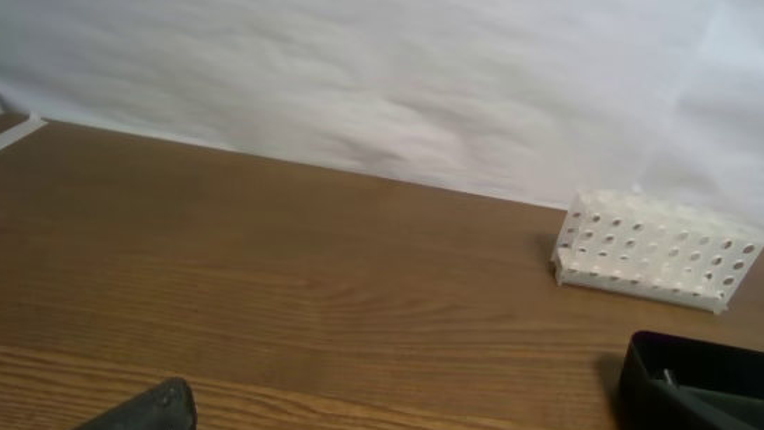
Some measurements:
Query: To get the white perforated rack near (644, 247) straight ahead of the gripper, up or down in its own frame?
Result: down
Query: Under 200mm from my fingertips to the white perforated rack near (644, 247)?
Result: no
